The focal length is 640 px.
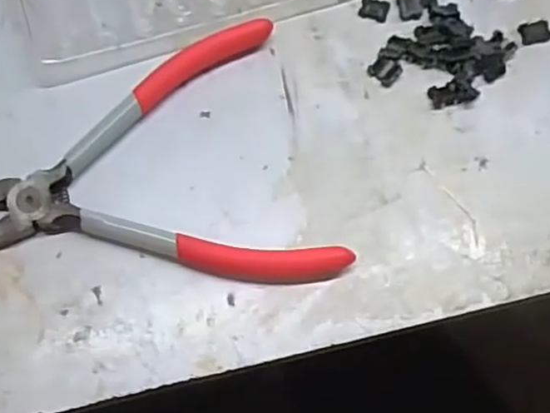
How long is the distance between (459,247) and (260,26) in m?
0.127

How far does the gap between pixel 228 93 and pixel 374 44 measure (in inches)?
2.74

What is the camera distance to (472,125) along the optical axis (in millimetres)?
300

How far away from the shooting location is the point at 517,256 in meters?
0.279

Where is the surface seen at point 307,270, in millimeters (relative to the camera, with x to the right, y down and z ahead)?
(12, 26, 254)

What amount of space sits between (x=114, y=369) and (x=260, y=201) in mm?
91

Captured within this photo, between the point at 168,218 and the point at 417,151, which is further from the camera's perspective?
the point at 417,151

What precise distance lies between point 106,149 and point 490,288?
0.167 metres

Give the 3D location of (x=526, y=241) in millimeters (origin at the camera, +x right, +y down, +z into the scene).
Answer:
(101, 17, 282)

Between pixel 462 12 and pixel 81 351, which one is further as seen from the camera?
pixel 462 12

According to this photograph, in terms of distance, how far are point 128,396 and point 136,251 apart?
5.9cm

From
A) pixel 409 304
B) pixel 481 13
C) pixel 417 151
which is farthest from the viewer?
pixel 481 13

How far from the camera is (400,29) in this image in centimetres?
31.3

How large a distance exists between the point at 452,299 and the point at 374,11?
5.27 inches

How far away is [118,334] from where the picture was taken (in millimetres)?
238

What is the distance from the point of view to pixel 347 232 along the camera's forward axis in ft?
0.889

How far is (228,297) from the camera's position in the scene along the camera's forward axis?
0.829 ft

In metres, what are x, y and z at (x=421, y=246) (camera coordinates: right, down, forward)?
(0.058, 0.018, 0.274)

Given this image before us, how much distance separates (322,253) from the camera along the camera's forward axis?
0.836ft

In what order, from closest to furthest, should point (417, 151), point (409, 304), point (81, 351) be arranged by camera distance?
point (81, 351)
point (409, 304)
point (417, 151)

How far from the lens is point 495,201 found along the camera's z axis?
287mm

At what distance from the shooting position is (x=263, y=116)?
28.8 cm

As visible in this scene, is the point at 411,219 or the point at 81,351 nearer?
the point at 81,351
